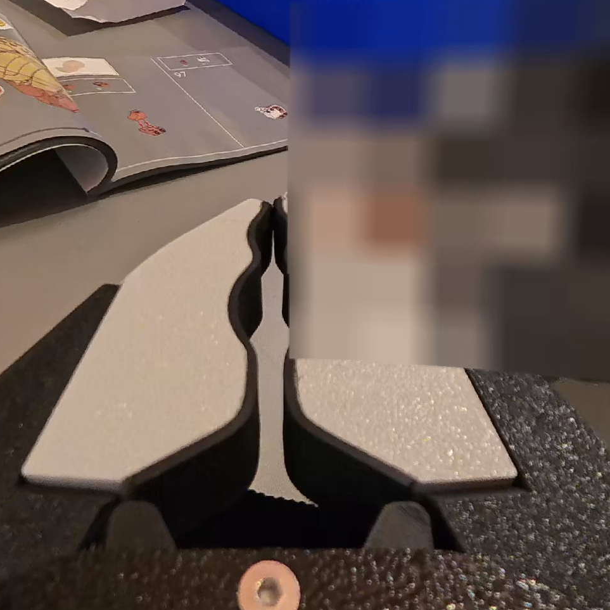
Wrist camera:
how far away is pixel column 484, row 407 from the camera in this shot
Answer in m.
0.076 meters.

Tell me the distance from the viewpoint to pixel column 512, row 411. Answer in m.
0.076 meters.

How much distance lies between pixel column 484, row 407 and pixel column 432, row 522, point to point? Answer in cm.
2.0 centimeters.

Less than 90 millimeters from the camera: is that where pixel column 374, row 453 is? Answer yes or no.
Yes.

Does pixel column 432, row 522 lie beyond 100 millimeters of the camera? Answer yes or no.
No.

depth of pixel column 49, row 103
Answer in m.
0.217 meters.

